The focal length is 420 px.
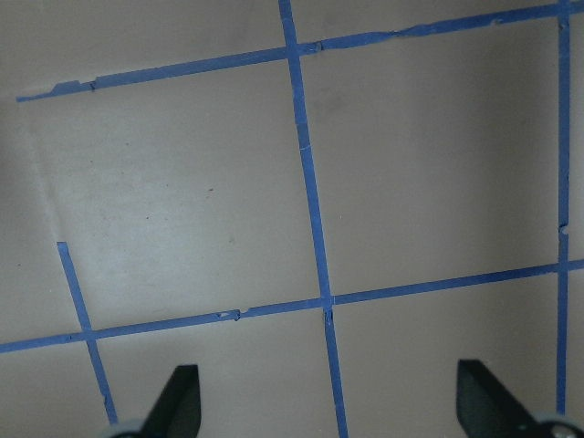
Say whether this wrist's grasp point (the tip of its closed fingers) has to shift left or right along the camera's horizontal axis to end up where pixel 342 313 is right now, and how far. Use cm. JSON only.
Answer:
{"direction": "right", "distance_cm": 3.8}

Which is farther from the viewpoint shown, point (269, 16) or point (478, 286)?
point (478, 286)

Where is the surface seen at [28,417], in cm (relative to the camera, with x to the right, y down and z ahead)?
(-29.0, 21.7, 46.0)

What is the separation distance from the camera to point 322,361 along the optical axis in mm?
446

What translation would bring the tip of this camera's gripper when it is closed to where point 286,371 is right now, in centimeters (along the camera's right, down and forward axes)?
(-1.9, 10.4, 28.9)

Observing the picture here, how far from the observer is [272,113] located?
1.254ft

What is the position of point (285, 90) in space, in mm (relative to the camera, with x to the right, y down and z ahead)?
(-8, -114, 378)

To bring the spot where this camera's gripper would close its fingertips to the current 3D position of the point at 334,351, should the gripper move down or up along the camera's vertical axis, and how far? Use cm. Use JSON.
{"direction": "down", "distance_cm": 8.1}

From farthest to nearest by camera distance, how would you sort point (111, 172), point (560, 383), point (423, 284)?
1. point (560, 383)
2. point (423, 284)
3. point (111, 172)

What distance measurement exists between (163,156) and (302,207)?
137 mm

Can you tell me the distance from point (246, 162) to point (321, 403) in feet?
0.887

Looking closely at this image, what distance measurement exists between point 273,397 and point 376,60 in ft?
1.161

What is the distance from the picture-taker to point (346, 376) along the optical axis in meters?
0.451

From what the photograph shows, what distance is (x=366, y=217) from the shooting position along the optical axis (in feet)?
1.336

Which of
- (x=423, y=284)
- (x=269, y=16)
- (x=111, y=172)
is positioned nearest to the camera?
(x=269, y=16)

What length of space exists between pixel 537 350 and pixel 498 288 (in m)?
0.087

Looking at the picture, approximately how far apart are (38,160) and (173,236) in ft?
0.461

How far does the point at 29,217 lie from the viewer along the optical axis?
0.404 meters

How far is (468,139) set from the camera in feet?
1.279

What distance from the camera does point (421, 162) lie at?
1.295 ft

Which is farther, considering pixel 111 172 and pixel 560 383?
pixel 560 383

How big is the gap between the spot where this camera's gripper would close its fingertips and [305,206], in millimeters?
254

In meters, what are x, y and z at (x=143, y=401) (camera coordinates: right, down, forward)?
(-0.161, 0.197, 0.456)

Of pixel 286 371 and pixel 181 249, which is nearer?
pixel 181 249

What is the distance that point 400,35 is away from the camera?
367mm

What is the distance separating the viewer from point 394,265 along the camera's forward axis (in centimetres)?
42.0

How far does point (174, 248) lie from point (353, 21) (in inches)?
10.40
